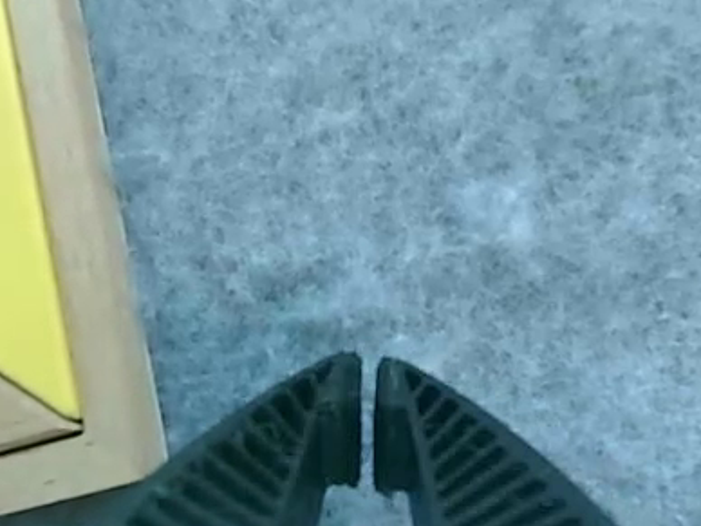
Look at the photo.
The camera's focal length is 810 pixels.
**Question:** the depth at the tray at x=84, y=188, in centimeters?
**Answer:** 14.3 centimeters

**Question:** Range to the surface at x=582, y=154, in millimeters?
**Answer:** 137 millimeters

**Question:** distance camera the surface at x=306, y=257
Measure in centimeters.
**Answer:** 14.4 centimeters

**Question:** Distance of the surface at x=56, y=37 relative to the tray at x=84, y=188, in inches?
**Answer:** 1.1 inches

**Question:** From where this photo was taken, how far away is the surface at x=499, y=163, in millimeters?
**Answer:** 139 millimeters

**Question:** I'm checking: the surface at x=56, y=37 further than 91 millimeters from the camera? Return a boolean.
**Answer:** True

